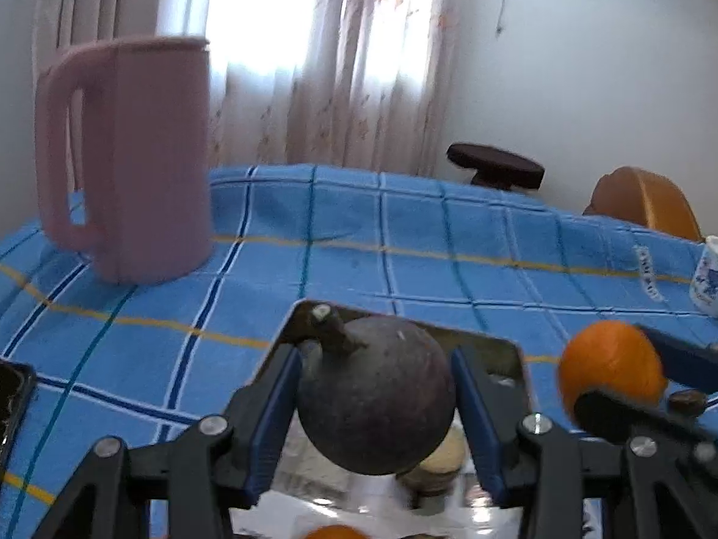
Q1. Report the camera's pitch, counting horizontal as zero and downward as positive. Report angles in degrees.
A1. 31 degrees

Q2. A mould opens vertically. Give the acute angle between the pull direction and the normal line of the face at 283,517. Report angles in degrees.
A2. 0 degrees

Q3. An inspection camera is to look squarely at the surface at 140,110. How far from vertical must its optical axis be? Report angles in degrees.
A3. 89 degrees

